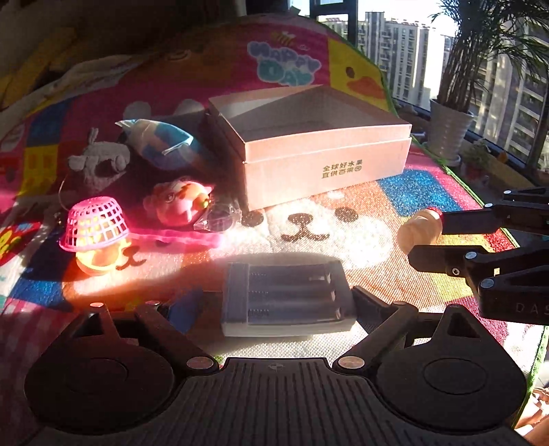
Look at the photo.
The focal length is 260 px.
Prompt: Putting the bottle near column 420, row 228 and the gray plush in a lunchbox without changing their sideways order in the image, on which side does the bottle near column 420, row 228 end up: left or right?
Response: Right

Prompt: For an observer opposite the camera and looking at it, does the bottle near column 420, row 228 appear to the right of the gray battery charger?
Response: No

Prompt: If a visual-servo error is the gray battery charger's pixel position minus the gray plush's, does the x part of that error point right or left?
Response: Right

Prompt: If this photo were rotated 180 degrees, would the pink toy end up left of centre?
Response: No

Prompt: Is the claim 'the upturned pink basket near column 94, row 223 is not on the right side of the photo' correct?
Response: Yes

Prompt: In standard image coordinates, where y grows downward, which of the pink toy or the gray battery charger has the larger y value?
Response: The gray battery charger

